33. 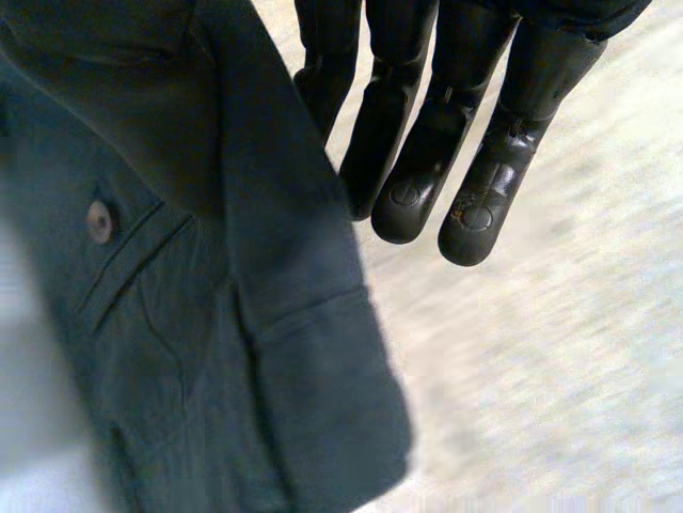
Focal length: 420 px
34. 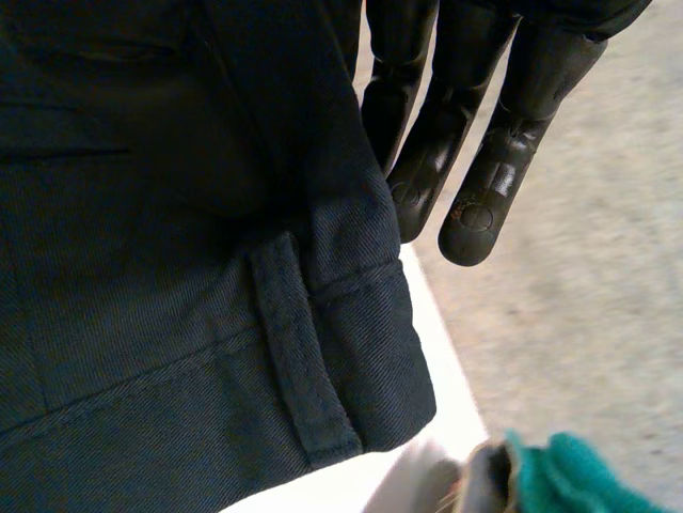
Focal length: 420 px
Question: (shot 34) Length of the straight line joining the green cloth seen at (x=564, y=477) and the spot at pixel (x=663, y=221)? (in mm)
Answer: 390

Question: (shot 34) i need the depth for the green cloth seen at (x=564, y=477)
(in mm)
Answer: 281

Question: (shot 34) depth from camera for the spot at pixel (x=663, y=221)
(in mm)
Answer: 514

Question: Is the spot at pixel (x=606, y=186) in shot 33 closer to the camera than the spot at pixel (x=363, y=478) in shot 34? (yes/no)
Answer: no

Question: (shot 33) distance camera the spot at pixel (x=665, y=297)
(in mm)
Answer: 507

